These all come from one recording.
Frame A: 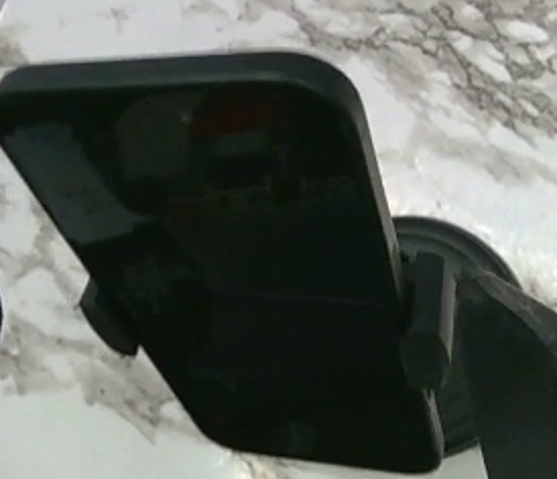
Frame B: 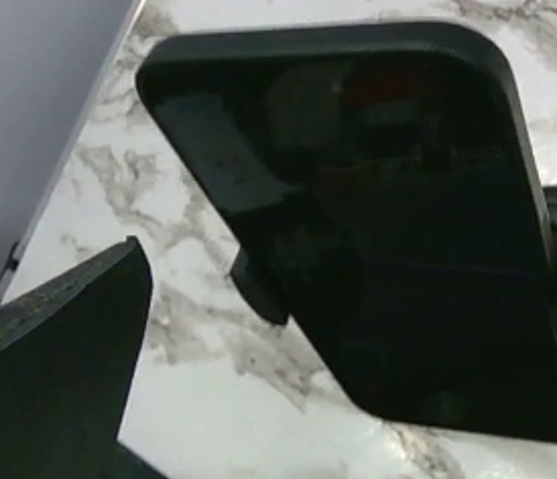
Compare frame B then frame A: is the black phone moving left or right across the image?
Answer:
Left
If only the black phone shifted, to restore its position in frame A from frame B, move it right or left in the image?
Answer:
Left
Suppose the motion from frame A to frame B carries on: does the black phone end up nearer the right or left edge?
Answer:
Right
